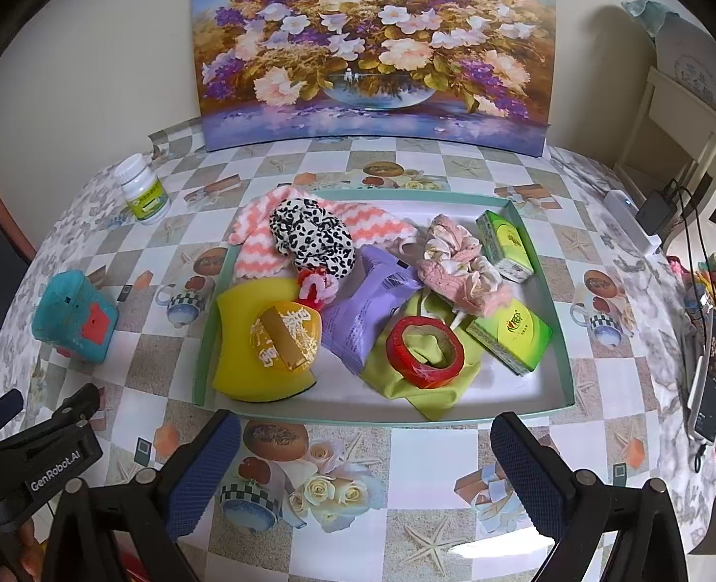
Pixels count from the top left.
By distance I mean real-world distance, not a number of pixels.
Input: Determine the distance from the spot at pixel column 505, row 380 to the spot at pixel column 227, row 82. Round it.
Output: 0.57 m
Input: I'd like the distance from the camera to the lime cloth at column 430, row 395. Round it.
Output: 0.20 m
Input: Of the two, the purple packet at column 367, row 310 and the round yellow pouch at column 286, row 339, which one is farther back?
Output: the purple packet
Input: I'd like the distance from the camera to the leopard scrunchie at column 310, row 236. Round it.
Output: 0.24 m
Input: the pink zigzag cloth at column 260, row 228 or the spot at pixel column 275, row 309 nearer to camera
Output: the spot at pixel column 275, row 309
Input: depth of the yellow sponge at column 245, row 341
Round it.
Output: 0.21 m
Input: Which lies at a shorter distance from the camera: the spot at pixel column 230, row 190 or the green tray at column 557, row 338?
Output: the green tray at column 557, row 338
